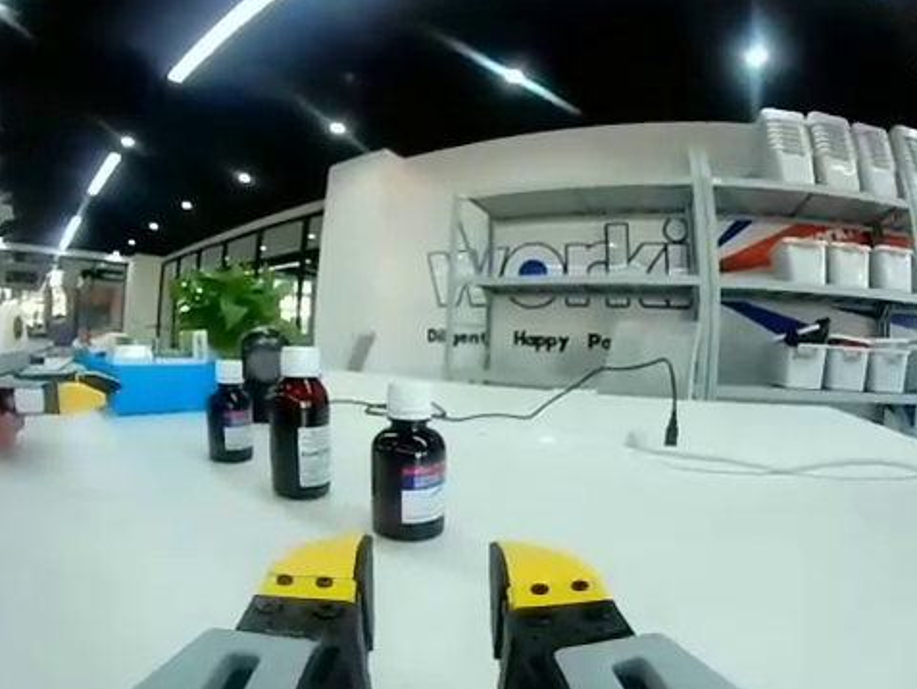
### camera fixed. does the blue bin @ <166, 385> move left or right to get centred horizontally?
Right

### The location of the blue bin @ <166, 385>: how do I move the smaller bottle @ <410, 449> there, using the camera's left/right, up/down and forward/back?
Left 0.399 metres, then up 0.001 metres, then forward 0.273 metres

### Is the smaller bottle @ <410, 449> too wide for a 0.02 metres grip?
Yes

